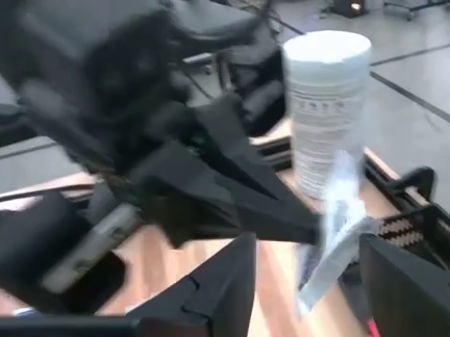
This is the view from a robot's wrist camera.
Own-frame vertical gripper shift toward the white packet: down
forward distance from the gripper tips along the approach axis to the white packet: 2 centimetres
